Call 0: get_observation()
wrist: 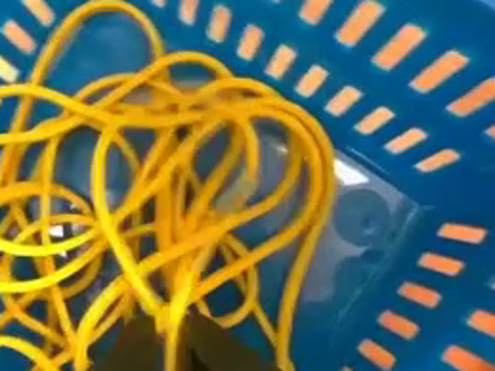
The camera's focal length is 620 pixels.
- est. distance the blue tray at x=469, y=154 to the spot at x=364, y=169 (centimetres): 2.5
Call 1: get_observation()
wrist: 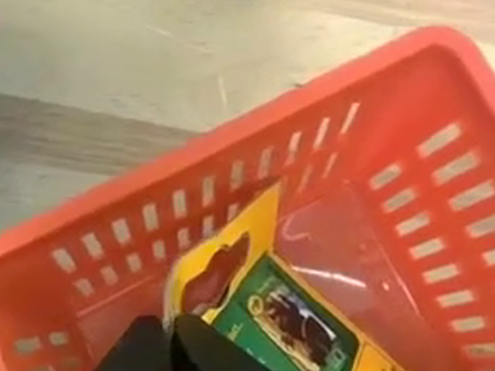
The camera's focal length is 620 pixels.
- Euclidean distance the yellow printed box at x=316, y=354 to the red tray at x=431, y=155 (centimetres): 5.2
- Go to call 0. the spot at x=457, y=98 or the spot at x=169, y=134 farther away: spot at x=169, y=134
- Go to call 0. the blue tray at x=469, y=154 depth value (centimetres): 11.7
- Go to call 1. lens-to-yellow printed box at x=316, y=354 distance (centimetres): 14.9
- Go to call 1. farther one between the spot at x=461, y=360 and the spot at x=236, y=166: spot at x=461, y=360
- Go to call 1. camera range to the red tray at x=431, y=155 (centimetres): 15.3
